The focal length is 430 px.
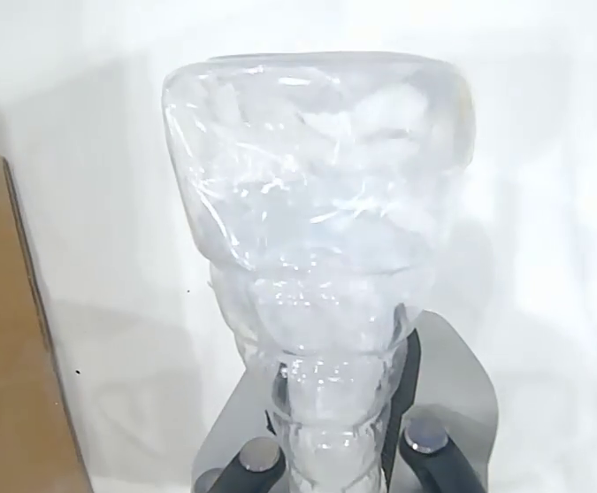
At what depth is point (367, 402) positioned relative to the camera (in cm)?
8.5

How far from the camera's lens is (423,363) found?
0.315ft

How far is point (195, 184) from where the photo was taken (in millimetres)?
80

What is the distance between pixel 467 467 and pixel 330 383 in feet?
0.101

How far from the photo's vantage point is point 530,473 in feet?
0.524

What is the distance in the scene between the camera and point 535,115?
0.147m

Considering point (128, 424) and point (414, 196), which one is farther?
point (128, 424)

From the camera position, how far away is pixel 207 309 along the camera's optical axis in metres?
0.220

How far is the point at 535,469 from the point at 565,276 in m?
0.085

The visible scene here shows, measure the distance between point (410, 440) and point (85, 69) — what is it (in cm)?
23.0

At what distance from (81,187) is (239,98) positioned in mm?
195

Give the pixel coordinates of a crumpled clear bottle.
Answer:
(321, 211)

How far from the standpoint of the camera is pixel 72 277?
0.843 feet

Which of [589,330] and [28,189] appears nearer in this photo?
[589,330]

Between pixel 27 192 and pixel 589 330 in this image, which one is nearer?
pixel 589 330

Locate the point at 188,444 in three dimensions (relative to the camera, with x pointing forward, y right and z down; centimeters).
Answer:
(23.8, -6.4, 11.4)

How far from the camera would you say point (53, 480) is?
0.259 meters

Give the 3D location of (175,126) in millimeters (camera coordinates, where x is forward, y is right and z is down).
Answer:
(80, -21, -19)
